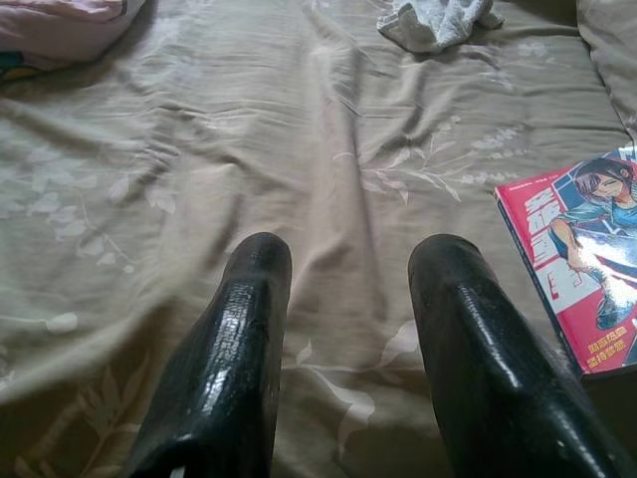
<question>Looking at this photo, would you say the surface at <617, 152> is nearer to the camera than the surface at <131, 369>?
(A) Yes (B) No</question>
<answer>(B)</answer>
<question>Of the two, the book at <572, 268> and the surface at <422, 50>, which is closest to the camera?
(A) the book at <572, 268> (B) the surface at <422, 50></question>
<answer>(A)</answer>
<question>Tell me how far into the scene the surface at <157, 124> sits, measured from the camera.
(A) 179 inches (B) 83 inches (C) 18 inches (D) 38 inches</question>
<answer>(C)</answer>
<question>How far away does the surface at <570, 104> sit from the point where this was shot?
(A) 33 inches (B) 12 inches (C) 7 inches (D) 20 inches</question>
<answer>(D)</answer>
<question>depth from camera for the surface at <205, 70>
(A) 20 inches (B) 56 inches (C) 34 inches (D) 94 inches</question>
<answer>(A)</answer>
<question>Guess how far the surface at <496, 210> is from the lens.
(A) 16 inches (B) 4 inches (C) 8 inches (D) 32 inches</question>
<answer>(A)</answer>
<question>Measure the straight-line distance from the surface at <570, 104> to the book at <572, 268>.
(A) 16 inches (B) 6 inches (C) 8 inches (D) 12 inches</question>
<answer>(D)</answer>
